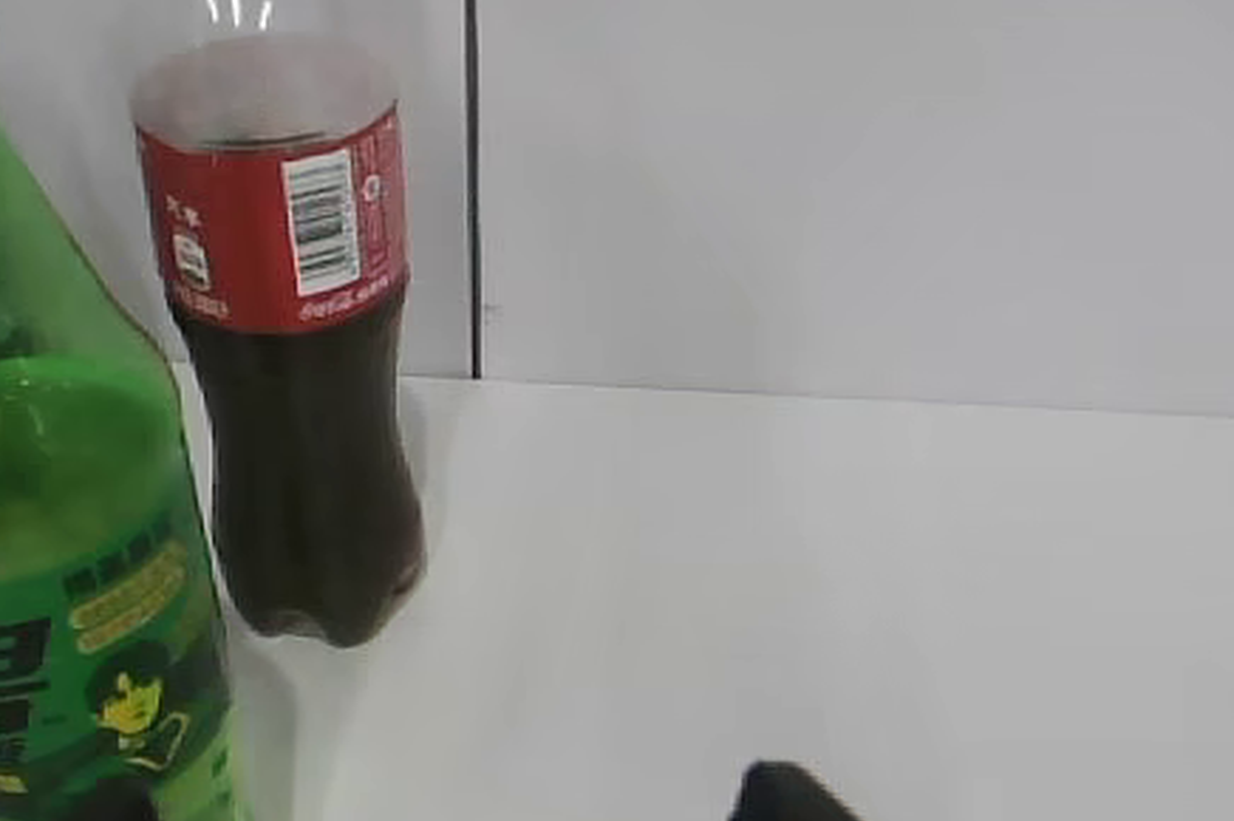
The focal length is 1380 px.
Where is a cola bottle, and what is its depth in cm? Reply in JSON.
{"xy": [267, 120], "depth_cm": 31.7}
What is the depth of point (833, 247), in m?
0.461
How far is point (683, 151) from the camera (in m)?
0.448
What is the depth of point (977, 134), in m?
0.428
